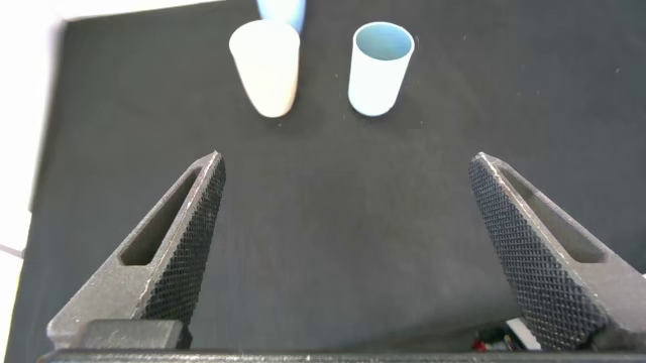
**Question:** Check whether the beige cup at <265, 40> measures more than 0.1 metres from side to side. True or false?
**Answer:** False

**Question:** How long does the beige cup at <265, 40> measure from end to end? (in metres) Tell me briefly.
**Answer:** Probably 0.115 metres.

